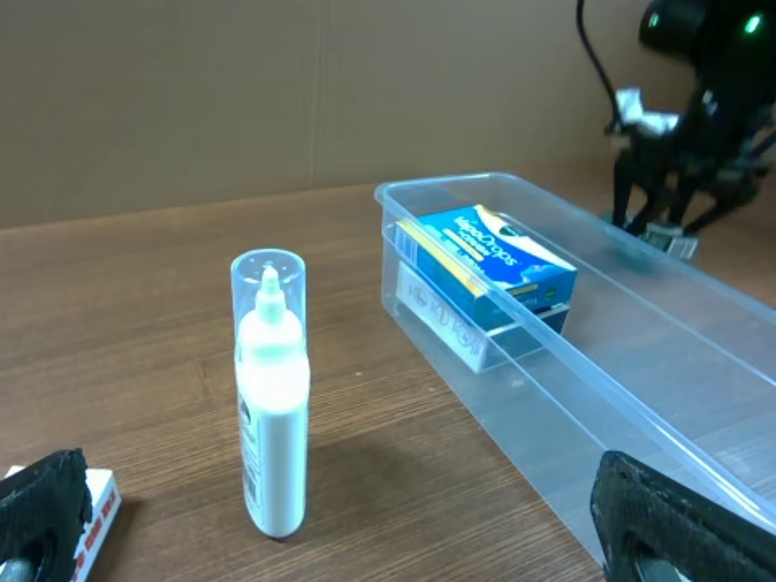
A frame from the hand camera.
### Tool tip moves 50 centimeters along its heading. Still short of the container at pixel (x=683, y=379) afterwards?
Nope

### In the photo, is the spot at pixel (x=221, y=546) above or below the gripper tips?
Below

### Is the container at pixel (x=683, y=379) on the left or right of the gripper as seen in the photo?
right

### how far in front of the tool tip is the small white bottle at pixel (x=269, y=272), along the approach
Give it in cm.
11.3

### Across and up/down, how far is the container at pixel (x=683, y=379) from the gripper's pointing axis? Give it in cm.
right 21.5 / down 12.1

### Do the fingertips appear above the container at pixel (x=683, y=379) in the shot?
Nope

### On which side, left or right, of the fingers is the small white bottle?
left

